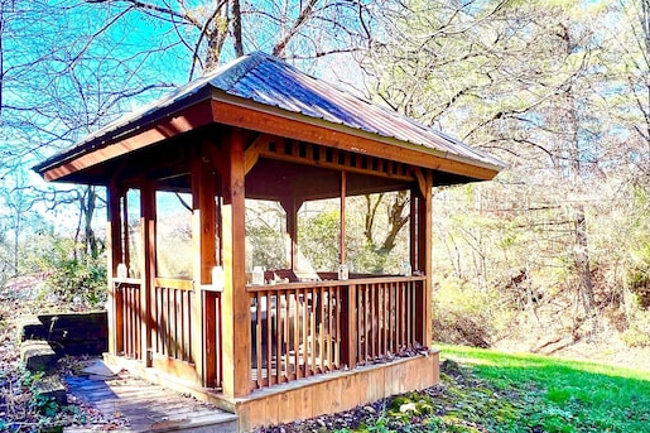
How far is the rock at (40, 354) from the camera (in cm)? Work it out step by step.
Edges: (19, 356), (56, 356)
Real span ≈ 32.6 cm
Span in pixels = 56 − 19 = 37 px
Focal length ≈ 470 px
Distance = focal length × real span ÷ span in pixels = 470 × 32.6 ÷ 37 = 414.1 cm
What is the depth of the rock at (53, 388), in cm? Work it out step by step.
Edges: (35, 390), (66, 390)
Real span ≈ 24.0 cm
Span in pixels = 66 − 35 = 31 px
Distance = focal length × real span ÷ span in pixels = 470 × 24.0 ÷ 31 = 363.9 cm
